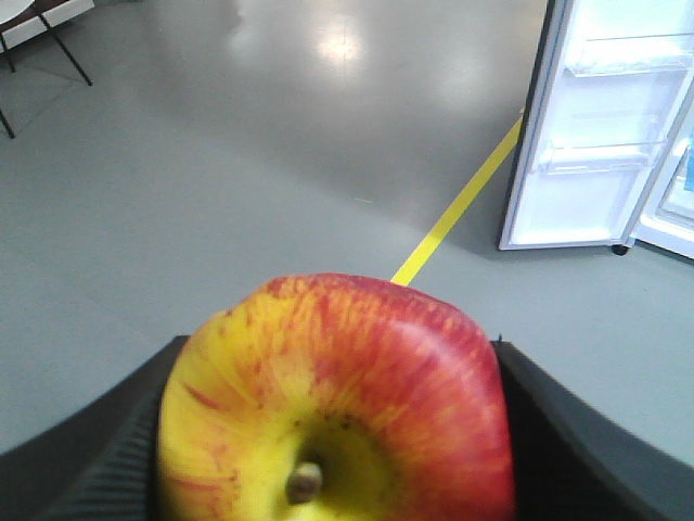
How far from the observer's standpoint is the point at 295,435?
0.09m

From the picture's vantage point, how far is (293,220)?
1.89m

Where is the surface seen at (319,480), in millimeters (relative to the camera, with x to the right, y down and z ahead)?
(-5, 42, 95)

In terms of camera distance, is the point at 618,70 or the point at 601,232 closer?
the point at 618,70

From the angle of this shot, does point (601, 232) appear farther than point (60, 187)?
No

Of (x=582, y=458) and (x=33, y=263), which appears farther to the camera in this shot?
(x=33, y=263)

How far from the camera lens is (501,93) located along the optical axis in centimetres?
234.7

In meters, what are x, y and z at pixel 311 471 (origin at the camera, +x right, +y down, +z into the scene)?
(-0.006, 0.040, 0.095)

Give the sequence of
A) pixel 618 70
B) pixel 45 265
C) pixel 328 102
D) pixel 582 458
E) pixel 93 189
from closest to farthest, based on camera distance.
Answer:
pixel 582 458
pixel 618 70
pixel 45 265
pixel 93 189
pixel 328 102

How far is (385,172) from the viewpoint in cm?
203.0

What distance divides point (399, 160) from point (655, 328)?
1.04 meters

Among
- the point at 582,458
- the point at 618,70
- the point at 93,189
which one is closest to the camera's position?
the point at 582,458

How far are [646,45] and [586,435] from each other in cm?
132.6

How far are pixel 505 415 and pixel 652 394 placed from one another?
1500mm

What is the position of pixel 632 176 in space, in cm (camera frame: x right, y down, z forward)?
(76.5, -17.8, 143.8)

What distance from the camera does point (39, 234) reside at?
192.3 cm

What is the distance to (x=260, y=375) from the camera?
0.09 m

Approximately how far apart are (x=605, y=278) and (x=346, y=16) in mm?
2085

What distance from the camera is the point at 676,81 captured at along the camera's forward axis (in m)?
1.22

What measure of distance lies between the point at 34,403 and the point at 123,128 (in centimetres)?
130.6

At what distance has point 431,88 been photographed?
2.42 metres

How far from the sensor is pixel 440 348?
3.71 inches
